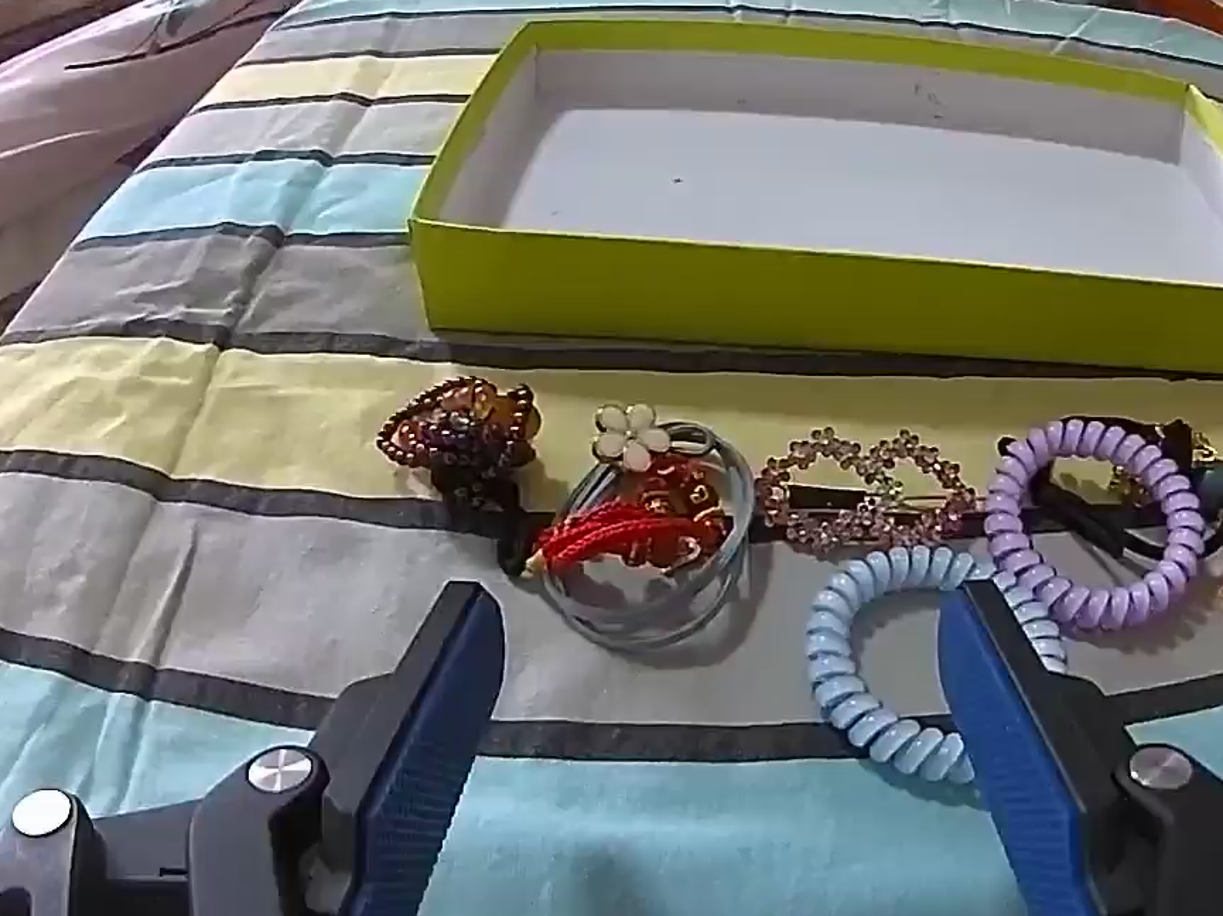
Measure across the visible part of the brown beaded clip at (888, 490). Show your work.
True span ~ 4.8 cm
Edge pixels: (758, 490), (970, 490)
Apparent span = 970 - 758 = 212 px
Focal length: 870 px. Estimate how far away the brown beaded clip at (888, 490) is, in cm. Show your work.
Depth = focal length * true span / apparent span = 870 * 4.8 / 212 = 19.7 cm
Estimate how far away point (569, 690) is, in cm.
15.6
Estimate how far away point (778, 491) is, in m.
0.189
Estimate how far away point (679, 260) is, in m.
0.207
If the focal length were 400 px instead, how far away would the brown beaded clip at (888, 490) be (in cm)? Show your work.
Depth = focal length * true span / apparent span = 400 * 4.8 / 212 = 9.1 cm
